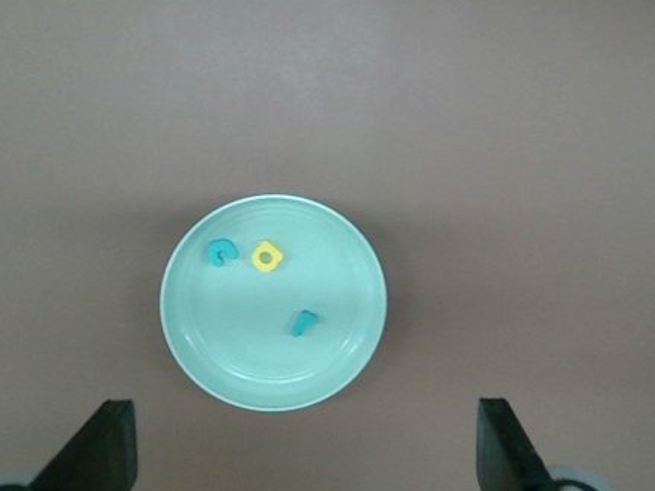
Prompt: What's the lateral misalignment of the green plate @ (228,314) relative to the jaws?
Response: Left by 9.7 cm

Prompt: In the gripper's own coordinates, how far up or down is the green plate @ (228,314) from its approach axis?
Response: Down by 8.1 cm

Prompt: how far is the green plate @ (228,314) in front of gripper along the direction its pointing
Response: 36.3 cm

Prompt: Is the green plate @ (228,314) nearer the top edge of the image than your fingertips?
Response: Yes

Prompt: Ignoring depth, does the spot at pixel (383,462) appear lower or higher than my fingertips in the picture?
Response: Lower

